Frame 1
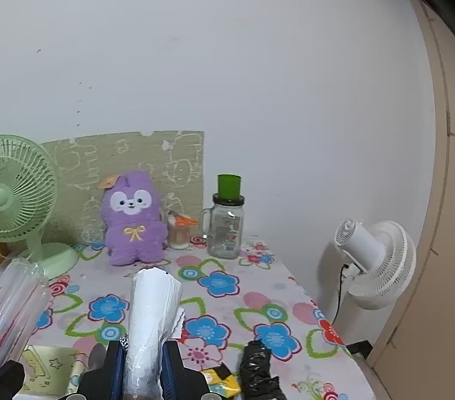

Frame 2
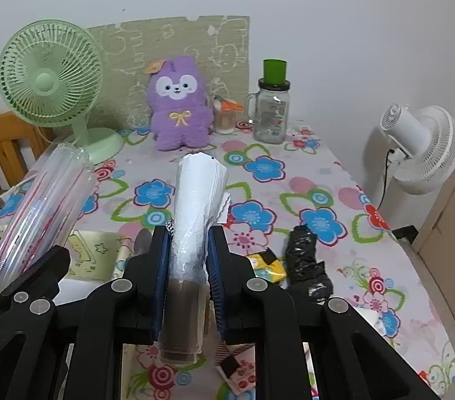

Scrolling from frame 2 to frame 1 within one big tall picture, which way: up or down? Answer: up
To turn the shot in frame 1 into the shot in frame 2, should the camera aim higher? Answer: no
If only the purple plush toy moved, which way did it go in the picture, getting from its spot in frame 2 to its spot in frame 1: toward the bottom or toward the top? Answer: toward the bottom
